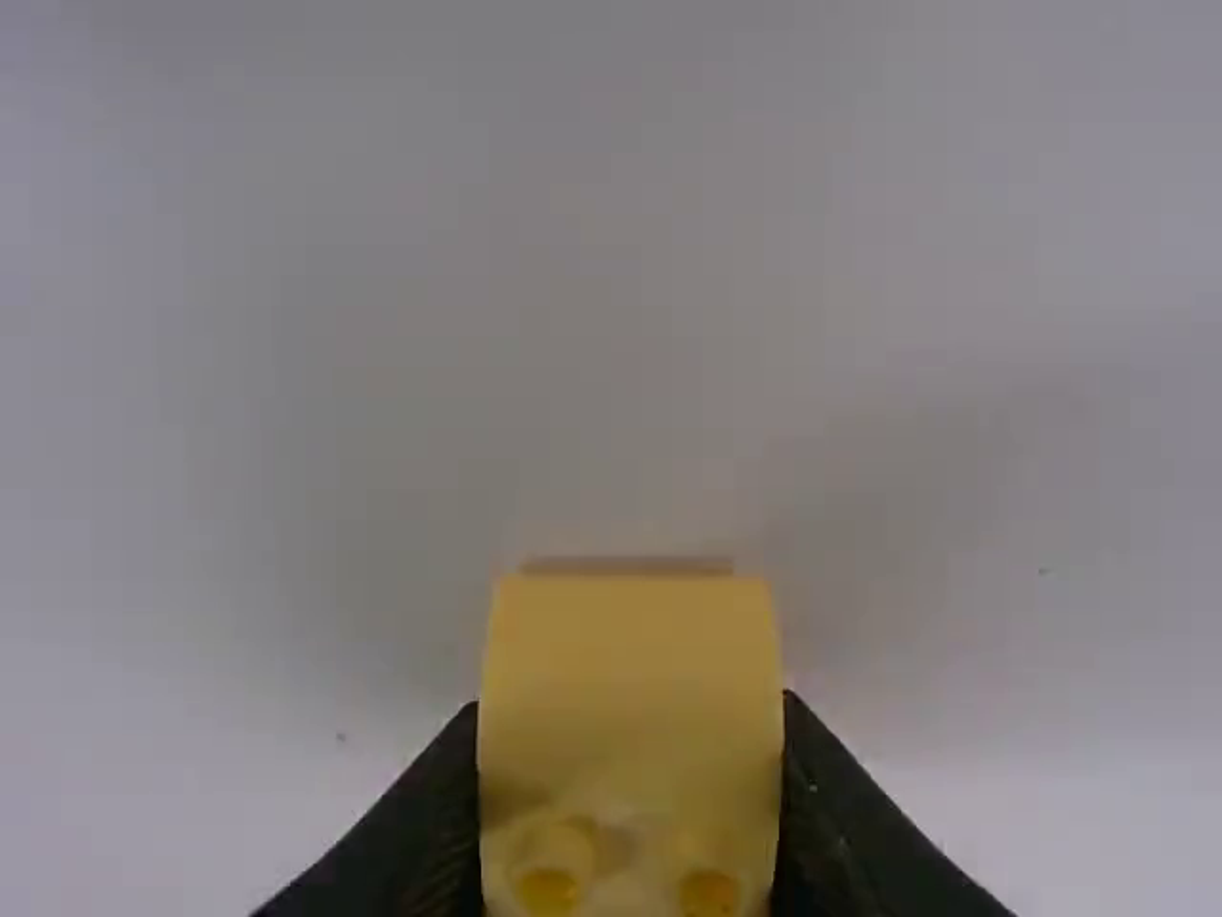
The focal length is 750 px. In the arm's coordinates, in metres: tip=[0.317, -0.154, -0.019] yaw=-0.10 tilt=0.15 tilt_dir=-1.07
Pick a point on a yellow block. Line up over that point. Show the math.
Yellow block: pixel (631, 669)
Spot straight below the gripper: (631, 736)
Gap right in the image ≈ -0.001 m
Gap up in the image ≈ 0.020 m
Image right, in the arm's axes = (cos(yaw), sin(yaw)) = (cos(-0.10), sin(-0.10)) = (0.995, -0.100)
Image up, in the arm's axes = (-sin(yaw), cos(yaw)) = (0.100, 0.995)
Move = gap right × image right + gap up × image up = -0.001 × (0.995, -0.100) + 0.020 × (0.100, 0.995) = (0.001, 0.020) m
Target = tip + move = (0.317, -0.154) + (0.001, 0.020) = (0.318, -0.134) m
Length of the move = √(0.001² + 0.020²) = 0.02002 m
Lined up to begin with (within 0.02 m)? 0.02002 ≥ 0.02, so no
